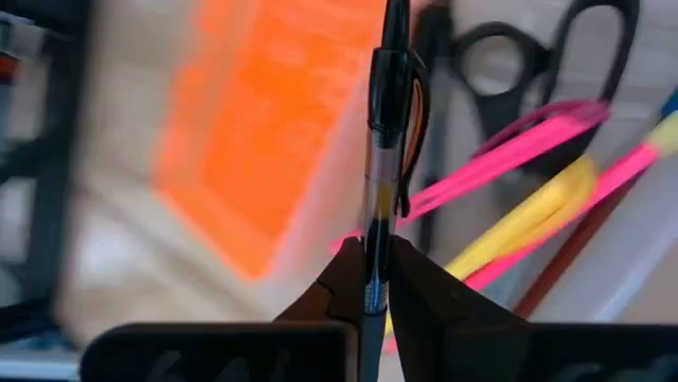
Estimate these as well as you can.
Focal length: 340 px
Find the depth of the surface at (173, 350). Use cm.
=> 3.6 cm.
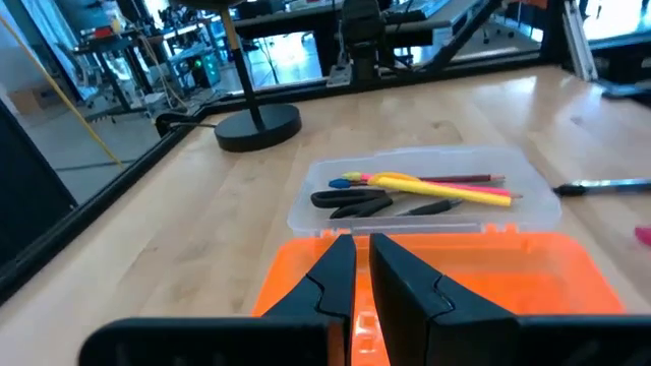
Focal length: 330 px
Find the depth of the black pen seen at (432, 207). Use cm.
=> 30.5 cm.
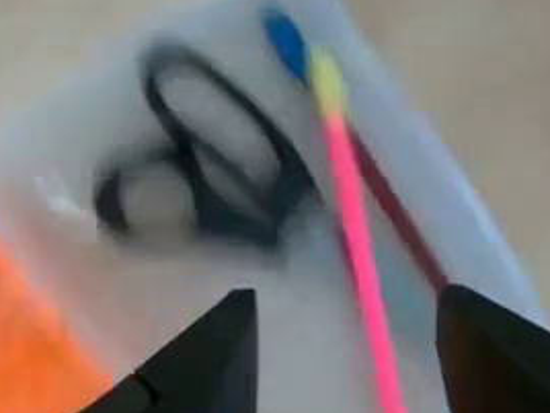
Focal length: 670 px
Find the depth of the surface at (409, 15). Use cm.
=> 24.7 cm.
